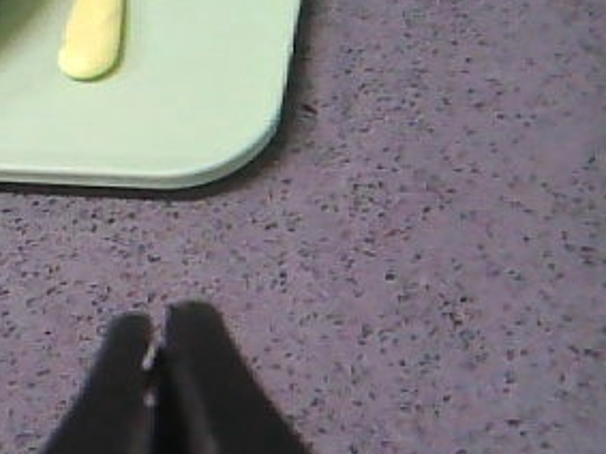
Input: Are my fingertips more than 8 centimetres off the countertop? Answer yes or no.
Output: yes
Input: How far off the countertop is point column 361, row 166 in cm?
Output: Its height is 0.0 centimetres.
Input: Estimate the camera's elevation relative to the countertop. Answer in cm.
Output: The camera is at 24.9 centimetres.
